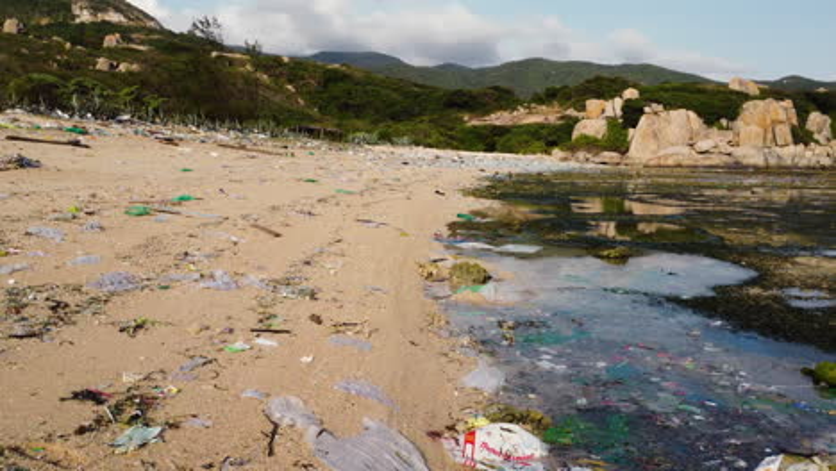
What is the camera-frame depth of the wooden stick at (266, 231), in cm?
542.6
